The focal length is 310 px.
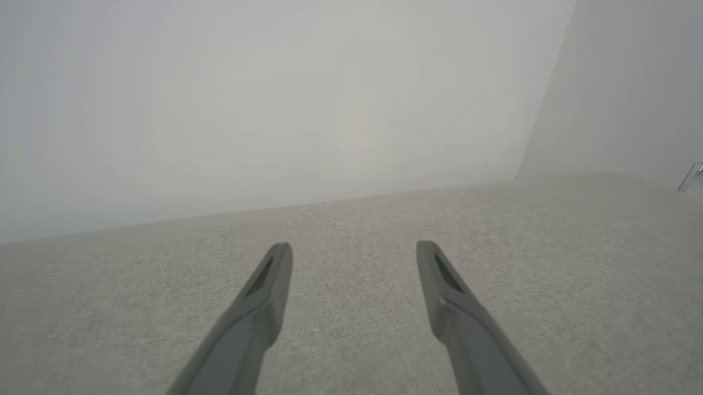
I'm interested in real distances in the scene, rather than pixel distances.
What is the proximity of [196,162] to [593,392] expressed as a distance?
47.7cm

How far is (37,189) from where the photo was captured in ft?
1.28

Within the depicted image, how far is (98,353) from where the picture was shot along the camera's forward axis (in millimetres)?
180

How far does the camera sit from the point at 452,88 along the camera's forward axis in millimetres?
529

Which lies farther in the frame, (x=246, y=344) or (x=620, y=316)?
(x=620, y=316)

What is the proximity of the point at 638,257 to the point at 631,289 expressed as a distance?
58 millimetres

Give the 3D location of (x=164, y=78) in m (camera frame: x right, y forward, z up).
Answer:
(-0.231, 0.385, 0.147)

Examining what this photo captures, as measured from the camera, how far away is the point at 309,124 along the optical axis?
18.61 inches

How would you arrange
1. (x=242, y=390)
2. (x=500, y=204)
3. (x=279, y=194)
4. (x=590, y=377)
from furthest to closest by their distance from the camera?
(x=279, y=194), (x=500, y=204), (x=590, y=377), (x=242, y=390)

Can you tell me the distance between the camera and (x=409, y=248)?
0.905 feet

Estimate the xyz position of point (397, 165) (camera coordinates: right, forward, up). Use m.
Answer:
(0.083, 0.560, 0.059)

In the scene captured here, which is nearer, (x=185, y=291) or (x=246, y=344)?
(x=246, y=344)

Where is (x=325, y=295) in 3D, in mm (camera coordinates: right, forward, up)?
(-18, 223, -70)

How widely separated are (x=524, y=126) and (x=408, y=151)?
0.27 meters

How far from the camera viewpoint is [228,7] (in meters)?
0.37

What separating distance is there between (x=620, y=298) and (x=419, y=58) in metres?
0.41

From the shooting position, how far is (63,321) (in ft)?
0.66

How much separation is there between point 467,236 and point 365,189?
281mm

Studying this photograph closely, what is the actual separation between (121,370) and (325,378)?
114mm

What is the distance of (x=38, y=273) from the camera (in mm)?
245

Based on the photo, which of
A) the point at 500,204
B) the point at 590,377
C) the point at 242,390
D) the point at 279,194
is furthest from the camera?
the point at 279,194

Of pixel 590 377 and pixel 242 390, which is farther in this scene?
pixel 590 377

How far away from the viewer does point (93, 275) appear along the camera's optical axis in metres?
0.24
